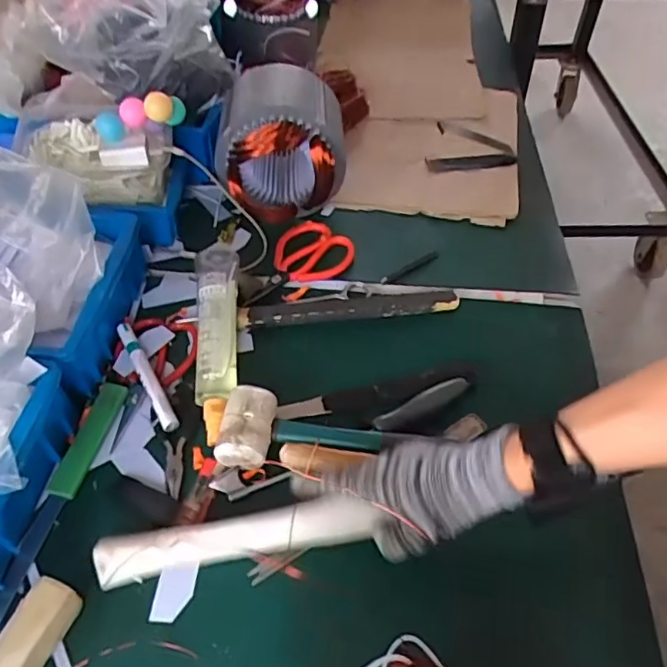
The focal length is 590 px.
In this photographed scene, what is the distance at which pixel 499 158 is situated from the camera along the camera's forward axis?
83.4 cm

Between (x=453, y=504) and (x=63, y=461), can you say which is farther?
(x=63, y=461)

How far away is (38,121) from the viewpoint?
718 millimetres

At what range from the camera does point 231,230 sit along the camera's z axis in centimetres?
75.2

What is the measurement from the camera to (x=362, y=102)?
88.2 cm

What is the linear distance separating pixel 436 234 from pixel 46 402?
47.6 cm

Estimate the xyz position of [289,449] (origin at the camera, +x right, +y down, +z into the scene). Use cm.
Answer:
(-4.0, 10.4, 53.1)

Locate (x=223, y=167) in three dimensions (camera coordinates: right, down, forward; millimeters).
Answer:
(-130, -196, 700)

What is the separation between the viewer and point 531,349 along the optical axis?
0.626 metres

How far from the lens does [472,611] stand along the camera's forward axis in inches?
19.11

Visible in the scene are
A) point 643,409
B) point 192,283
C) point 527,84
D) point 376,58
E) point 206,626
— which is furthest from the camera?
point 527,84

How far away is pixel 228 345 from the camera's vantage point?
23.38 inches

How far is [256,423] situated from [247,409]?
0.054ft

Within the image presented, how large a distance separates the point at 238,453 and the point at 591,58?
7.060 ft

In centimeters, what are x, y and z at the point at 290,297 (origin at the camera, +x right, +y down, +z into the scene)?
(-4.9, -4.1, 68.4)

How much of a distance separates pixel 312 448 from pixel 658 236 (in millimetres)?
1452

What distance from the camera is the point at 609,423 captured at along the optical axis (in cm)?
37.3

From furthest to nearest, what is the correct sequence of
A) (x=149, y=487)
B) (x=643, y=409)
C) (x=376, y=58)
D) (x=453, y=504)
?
(x=376, y=58) → (x=149, y=487) → (x=453, y=504) → (x=643, y=409)

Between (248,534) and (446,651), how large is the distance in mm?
186

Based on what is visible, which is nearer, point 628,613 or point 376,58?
point 628,613

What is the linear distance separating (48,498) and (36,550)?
43 millimetres

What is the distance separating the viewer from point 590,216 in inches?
84.99

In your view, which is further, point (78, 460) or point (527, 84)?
point (527, 84)
